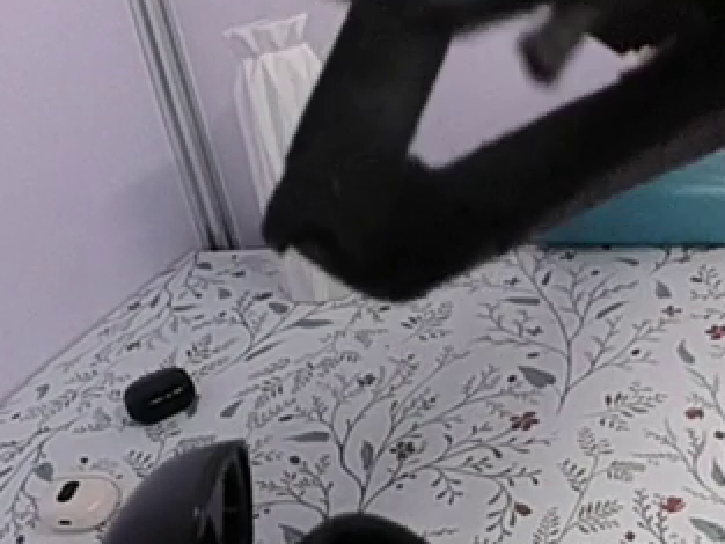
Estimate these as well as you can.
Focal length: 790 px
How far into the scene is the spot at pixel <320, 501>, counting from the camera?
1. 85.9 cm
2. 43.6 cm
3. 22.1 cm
2. 43.6 cm
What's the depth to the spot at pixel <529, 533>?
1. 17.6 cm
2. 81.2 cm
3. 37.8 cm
3. 37.8 cm
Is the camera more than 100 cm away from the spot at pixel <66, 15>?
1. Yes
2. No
2. No
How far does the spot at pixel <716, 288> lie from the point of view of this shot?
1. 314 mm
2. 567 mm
2. 567 mm
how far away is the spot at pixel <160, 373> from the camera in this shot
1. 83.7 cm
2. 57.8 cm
2. 57.8 cm
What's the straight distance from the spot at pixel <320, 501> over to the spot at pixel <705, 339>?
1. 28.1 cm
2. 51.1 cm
1. 28.1 cm
